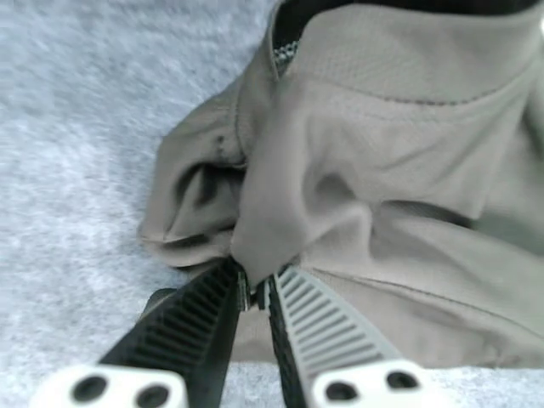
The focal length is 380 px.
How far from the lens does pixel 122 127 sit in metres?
0.14

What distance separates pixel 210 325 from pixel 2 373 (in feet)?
0.60

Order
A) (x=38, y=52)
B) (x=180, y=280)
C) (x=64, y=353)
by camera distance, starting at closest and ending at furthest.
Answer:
(x=38, y=52)
(x=180, y=280)
(x=64, y=353)

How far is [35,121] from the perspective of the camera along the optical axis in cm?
14.3

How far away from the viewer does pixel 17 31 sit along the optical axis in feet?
0.42

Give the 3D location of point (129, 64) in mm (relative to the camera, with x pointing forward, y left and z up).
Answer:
(134, 49, 49)

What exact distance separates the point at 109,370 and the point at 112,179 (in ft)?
0.32

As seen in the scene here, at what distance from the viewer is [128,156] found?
0.15 metres

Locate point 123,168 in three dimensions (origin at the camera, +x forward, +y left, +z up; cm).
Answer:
(15.2, 5.8, 1.4)

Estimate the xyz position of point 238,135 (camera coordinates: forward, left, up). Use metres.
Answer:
(0.139, 0.012, 0.025)

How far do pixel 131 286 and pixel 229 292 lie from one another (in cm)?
8.8

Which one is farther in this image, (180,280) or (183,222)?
(180,280)

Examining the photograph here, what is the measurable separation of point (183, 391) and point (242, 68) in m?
0.10

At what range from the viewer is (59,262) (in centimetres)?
17.3

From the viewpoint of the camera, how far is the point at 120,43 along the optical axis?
5.14 inches

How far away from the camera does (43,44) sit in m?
0.13

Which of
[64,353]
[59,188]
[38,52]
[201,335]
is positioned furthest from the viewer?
[64,353]

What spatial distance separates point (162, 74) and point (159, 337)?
0.297 ft

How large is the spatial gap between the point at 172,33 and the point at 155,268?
9.9 centimetres

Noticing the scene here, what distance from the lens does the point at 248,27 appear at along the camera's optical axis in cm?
12.8

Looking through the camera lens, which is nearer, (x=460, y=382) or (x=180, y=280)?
(x=180, y=280)

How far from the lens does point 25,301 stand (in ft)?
0.60

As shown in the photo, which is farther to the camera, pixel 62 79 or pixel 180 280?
pixel 180 280
